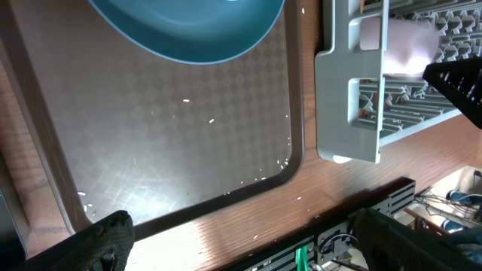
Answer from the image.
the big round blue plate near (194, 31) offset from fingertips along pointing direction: 21.4 centimetres
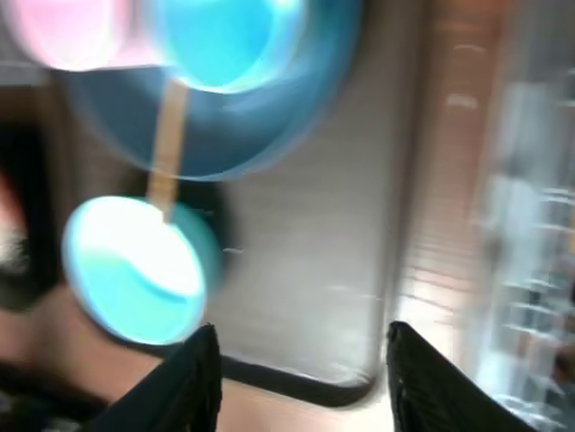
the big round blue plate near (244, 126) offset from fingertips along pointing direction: 20.4 centimetres
